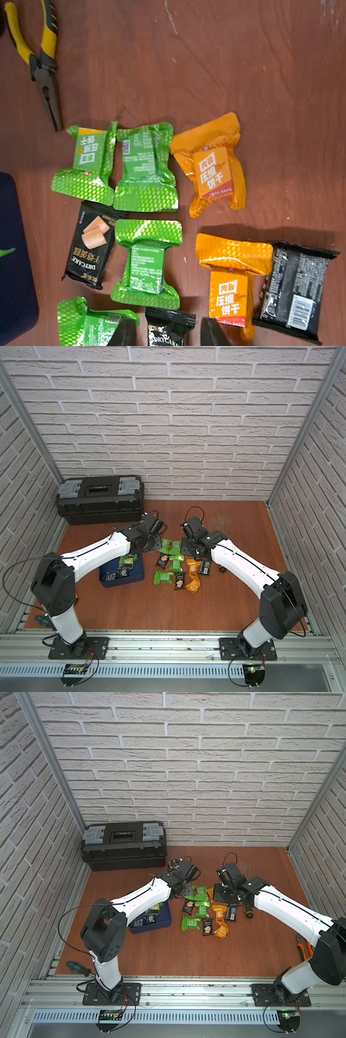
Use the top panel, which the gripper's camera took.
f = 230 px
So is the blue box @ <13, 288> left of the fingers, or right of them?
left
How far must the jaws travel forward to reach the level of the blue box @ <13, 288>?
12.1 cm
